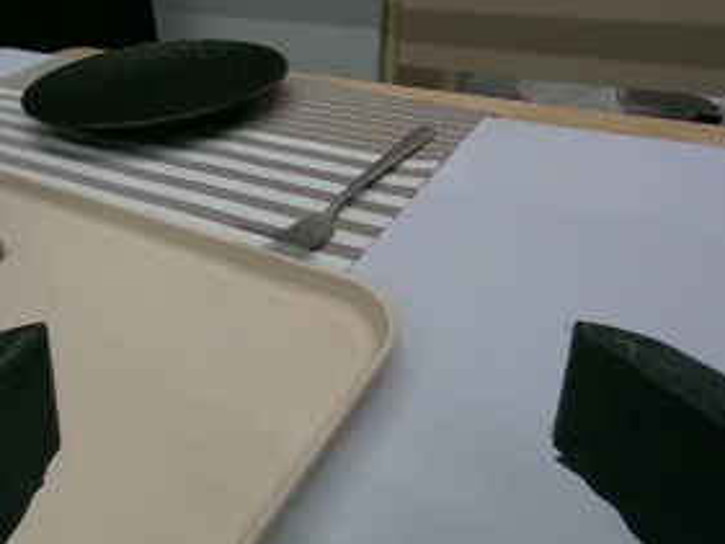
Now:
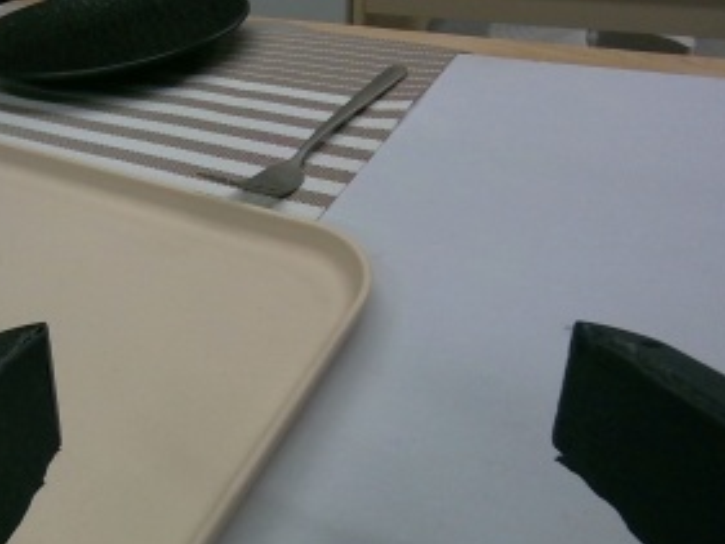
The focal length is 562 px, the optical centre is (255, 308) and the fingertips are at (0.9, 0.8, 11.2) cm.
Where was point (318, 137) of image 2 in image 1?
[349, 193]
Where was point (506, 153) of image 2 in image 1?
[528, 214]
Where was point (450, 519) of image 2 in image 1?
out of view
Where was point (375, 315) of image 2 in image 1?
[399, 364]
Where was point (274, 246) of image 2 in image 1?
[303, 294]
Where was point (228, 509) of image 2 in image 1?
[259, 536]
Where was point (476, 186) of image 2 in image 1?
[498, 245]
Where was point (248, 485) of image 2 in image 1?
[278, 516]
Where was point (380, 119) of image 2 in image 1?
[408, 178]
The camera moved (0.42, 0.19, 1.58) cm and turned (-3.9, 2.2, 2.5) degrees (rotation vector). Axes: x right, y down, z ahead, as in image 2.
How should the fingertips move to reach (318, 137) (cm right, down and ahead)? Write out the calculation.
In image 1: (349, 193)
Lens distortion: small
Without the rotation = (349, 193) rotated by (3.9, -2.2, -2.5) degrees = (322, 150)
Shift in y = 150 - 137 = 13 px
Pixels from centre = 150 - 308 = -158 px
Depth = (focal length · move down - pixels from centre · move ahead) / shift = (562 · 0.19 - (-158) · 1.58) / 13 = (106.78 - (-249.64)) / 13 = 356.42 / 13 = 27.4 cm
Right of the camera = (x - centre x) · depth / focal length = (318 - 255) · 27.4 / 562 = 3.1 cm
Down from the camera = (y - centre y) · depth / focal length = (137 - 308) · 27.4 / 562 = -8.3 cm
From the fingertips = (right, down, depth) - fingertips = (3.1, -8.3, 27.4) - (0.9, 0.8, 11.2) = (2.2, -9.1, 16.2) cm
Would closing now pinch that exact spot? no
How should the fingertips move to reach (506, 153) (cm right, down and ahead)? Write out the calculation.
In image 1: (528, 214)
Lens distortion: small
Without the rotation = (528, 214) rotated by (3.9, -2.2, -2.5) degrees = (500, 165)
Shift in y = 165 - 153 = 12 px
Pixels from centre = 165 - 308 = -143 px
Depth = (focal length · move down - pixels from centre · move ahead) / shift = (562 · 0.19 - (-143) · 1.58) / 12 = (106.78 - (-225.94)) / 12 = 332.72 / 12 = 27.7 cm
Right of the camera = (x - centre x) · depth / focal length = (506 - 255) · 27.7 / 562 = 12.4 cm
Down from the camera = (y - centre y) · depth / focal length = (153 - 308) · 27.7 / 562 = -7.6 cm
From the fingertips = (right, down, depth) - fingertips = (12.4, -7.6, 27.7) - (0.9, 0.8, 11.2) = (11.5, -8.4, 16.5) cm
Would closing now pinch that exact spot? no
